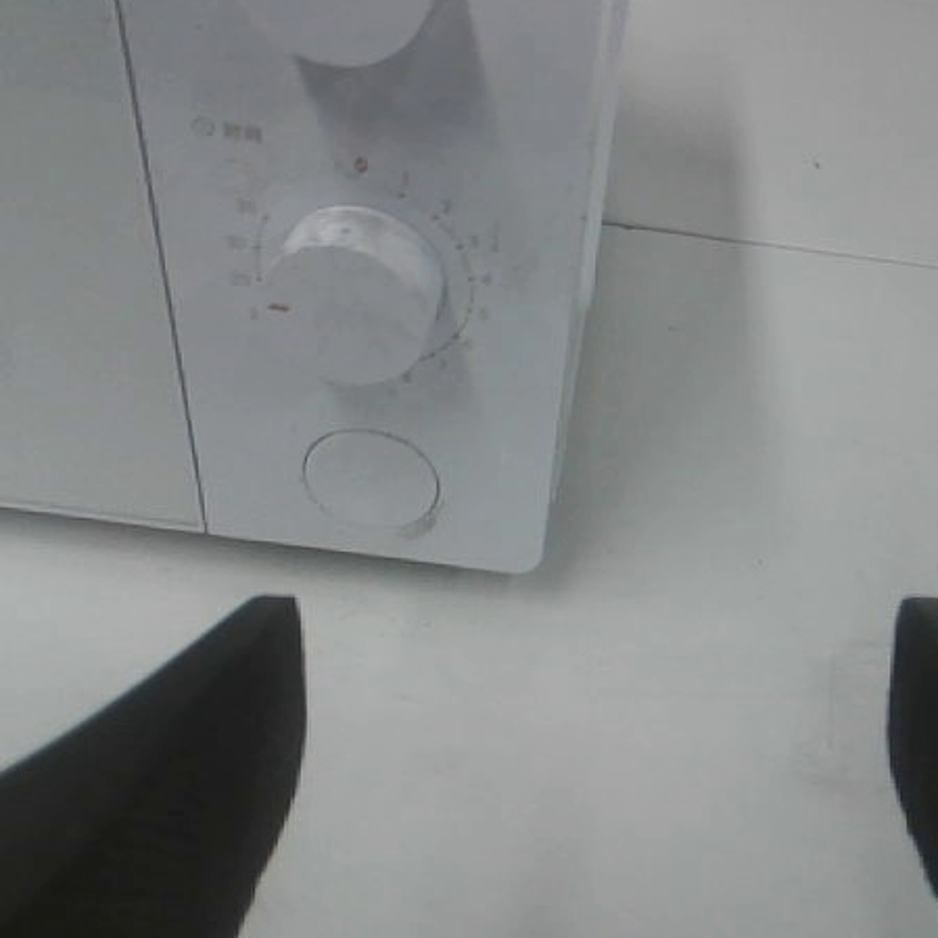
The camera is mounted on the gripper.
the round button seen at [372, 479] distance to camera: 273mm
Up/down to aim the gripper at the microwave seen at [270, 186] (camera frame): Up
gripper translation to the timer knob seen at [358, 278]: 49mm left, 18mm up, 112mm forward
end effector to the microwave seen at [270, 186] axial: 127mm
